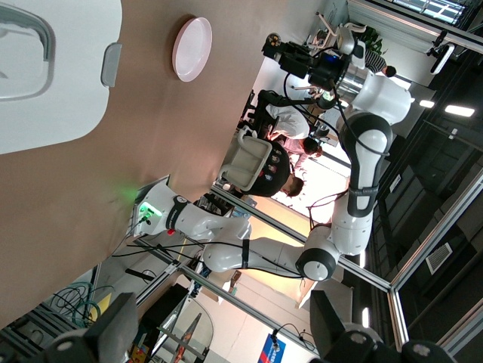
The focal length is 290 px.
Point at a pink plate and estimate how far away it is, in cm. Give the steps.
Position in the image: (193, 47)
Edges: (182, 81), (200, 17)
Span in pixels = √((200 - 182)² + (81 - 17)²) = 66 px
Actual span ≈ 18.0 cm
Distance = focal length · actual span / span in pixels = 290 · 18.0 / 66 = 79.1 cm
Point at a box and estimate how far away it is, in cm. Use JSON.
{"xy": [45, 76], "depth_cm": 35.3}
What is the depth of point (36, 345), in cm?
146.2
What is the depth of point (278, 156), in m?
2.306
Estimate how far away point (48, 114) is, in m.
0.382
